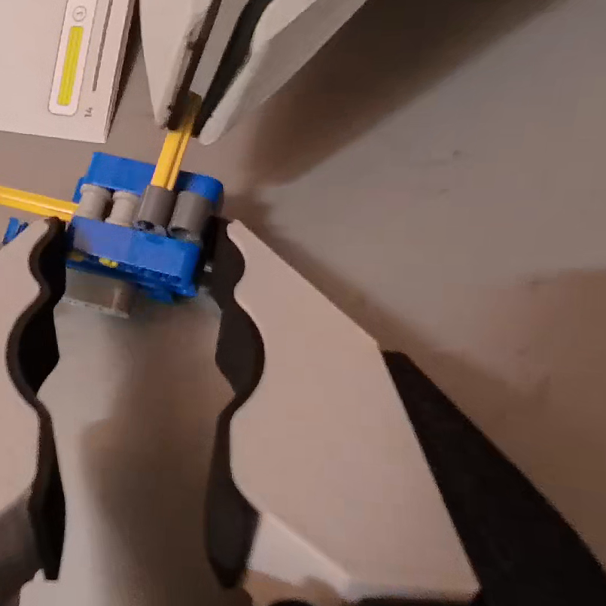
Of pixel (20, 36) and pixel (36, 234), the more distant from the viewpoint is pixel (20, 36).
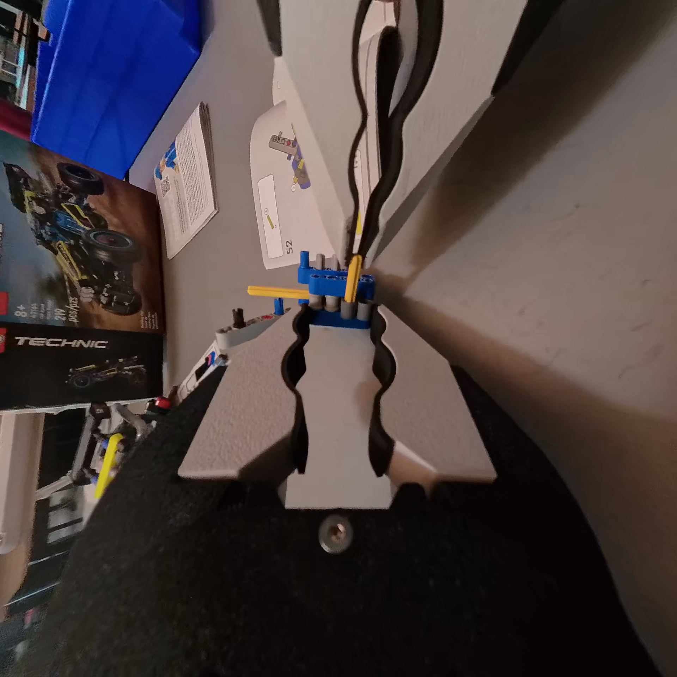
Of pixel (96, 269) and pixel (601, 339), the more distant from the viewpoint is pixel (96, 269).
